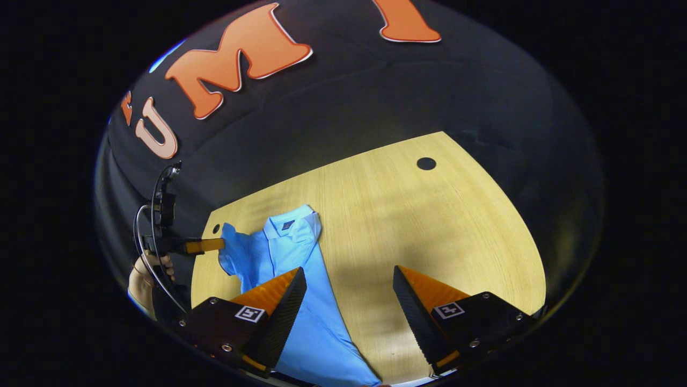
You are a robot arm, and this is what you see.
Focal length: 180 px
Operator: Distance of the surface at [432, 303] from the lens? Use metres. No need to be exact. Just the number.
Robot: 0.07
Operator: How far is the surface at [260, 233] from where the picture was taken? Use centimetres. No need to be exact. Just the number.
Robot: 46
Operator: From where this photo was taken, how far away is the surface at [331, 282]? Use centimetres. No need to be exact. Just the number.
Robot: 30
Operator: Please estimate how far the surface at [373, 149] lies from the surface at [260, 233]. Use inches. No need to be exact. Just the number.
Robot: 19
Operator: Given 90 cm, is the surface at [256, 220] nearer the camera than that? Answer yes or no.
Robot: yes
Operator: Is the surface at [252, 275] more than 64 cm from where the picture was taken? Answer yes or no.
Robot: no
